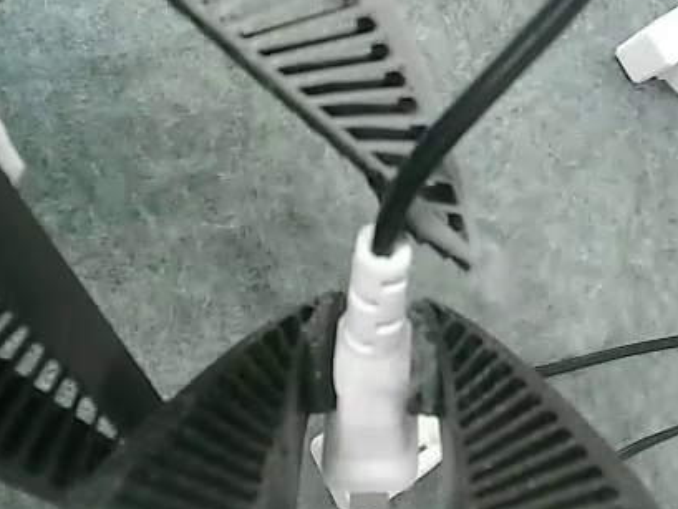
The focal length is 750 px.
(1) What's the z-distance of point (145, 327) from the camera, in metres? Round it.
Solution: ~0.28 metres
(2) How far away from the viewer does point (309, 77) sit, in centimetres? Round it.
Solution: ~10 centimetres
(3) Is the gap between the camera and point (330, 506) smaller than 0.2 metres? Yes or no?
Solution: No
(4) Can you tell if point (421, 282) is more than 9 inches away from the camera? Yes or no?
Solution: Yes
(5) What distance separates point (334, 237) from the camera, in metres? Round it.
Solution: ~0.30 metres
